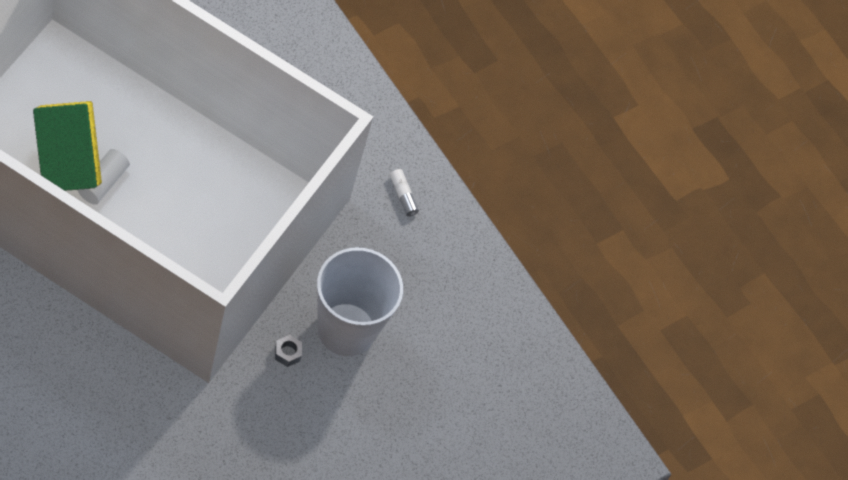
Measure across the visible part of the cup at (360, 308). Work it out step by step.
Physical size ≈ 10.9 cm
Endpoints: (360, 248), (360, 353)
Size in pixels = 353 − 248 = 105 px
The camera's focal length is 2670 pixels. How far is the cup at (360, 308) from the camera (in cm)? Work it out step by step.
Distance from the camera = focal length × physical size / size in pixels = 2670 × 10.9 / 105 = 277.2 cm
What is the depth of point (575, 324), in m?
3.787
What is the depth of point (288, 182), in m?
2.765
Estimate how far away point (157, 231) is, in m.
2.713
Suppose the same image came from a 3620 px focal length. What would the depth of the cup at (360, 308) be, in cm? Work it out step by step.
Distance from the camera = focal length × physical size / size in pixels = 3620 × 10.9 / 105 = 375.8 cm
